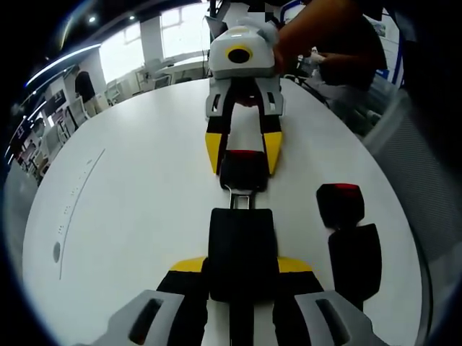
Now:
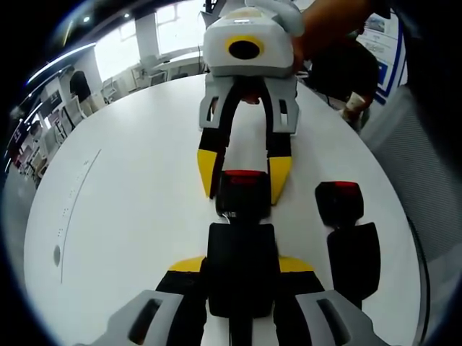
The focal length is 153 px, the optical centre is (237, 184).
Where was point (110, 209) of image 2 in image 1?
[112, 206]
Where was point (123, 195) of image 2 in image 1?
[126, 193]
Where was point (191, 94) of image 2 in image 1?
[194, 98]
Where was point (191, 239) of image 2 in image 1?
[193, 236]
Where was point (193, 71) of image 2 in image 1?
[196, 75]
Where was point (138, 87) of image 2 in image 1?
[142, 90]
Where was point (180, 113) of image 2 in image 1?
[184, 115]
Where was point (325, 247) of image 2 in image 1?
[327, 248]
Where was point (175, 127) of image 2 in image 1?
[179, 128]
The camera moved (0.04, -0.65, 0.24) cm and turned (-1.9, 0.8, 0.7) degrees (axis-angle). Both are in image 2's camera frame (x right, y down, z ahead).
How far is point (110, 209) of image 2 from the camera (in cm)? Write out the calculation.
In image 1: (112, 206)
Lens distortion: too large to triangulate
Estimated depth ≈ 15.2 cm
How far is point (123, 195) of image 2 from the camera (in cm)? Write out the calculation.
In image 1: (126, 193)
Lens distortion: too large to triangulate
Estimated depth ≈ 16.5 cm
